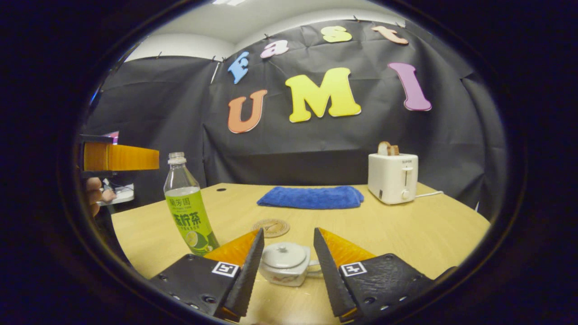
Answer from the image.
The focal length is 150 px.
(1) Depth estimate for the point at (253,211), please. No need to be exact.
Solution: about 47 cm
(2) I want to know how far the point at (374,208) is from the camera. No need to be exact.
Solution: about 38 cm
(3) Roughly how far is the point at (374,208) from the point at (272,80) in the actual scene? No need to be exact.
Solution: about 92 cm
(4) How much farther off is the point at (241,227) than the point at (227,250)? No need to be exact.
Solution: about 26 cm
